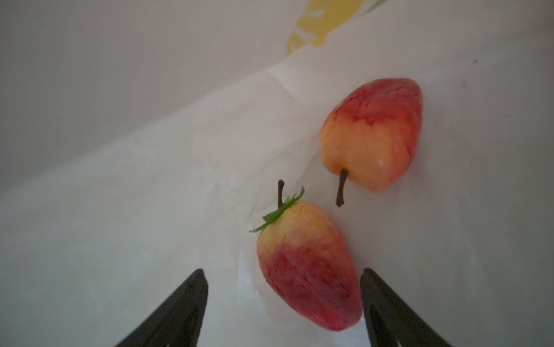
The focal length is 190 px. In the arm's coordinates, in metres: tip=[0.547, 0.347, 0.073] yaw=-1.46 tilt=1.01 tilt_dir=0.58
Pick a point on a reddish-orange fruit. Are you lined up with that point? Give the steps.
Reddish-orange fruit: at (372, 128)
Where the gripper would land if it went straight down: (328, 271)
Offset right in the picture ≈ 0.050 m
Offset up in the picture ≈ 0.069 m
Picture right, in the arm's axes = (cos(yaw), sin(yaw)) = (cos(-1.46), sin(-1.46)) = (0.111, -0.994)
Picture up, in the arm's axes = (-sin(yaw), cos(yaw)) = (0.994, 0.111)
Move = offset right * picture right + offset up * picture up = 0.050 * (0.111, -0.994) + 0.069 * (0.994, 0.111) = (0.074, -0.042) m
New position = tip + move = (0.547, 0.347) + (0.074, -0.042) = (0.621, 0.305) m
Length of the move = sqrt(0.074^2 + (-0.042)^2) = 0.085 m
Lined up (within 0.02 m)? 0.085 >= 0.02, so no
